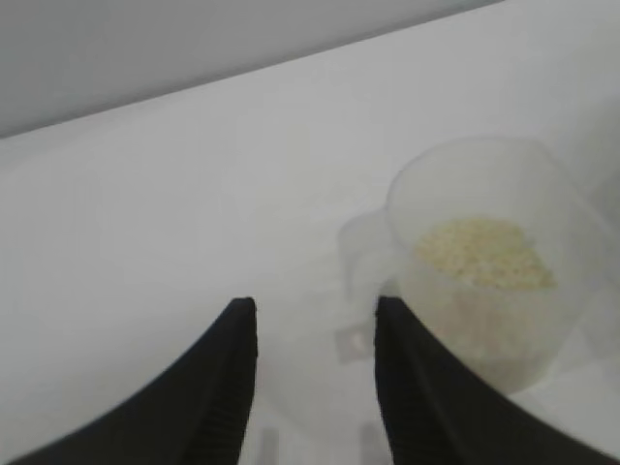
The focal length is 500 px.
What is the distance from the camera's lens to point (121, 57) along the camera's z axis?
1.277 ft

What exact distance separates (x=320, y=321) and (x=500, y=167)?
14.4 centimetres

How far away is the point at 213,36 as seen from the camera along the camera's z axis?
39.9 centimetres

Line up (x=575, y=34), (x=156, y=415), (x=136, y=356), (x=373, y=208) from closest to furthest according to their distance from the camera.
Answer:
(x=156, y=415) → (x=136, y=356) → (x=373, y=208) → (x=575, y=34)

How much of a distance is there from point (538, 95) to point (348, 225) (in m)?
0.172

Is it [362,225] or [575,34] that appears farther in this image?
[575,34]

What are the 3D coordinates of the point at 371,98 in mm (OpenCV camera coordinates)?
(41, -91, 374)

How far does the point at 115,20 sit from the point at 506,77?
0.950ft

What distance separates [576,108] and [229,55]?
0.263 m

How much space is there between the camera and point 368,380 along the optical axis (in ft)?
0.706

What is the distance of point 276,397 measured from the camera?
21.6 cm

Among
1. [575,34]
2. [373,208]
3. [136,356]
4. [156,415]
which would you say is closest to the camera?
[156,415]

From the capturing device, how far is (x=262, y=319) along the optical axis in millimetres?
247

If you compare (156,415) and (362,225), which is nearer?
(156,415)

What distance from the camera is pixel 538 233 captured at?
0.849ft

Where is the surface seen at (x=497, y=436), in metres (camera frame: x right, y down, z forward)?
(0.024, 0.029, 0.067)

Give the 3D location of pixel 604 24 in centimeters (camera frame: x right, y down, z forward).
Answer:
(22.6, -15.3, 39.7)

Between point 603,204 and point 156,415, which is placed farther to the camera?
point 603,204

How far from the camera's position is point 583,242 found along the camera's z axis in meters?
0.250

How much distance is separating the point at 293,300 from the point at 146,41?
253mm

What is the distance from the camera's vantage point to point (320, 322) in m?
0.240

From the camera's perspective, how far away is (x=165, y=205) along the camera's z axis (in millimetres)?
321

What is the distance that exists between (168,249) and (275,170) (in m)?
0.086
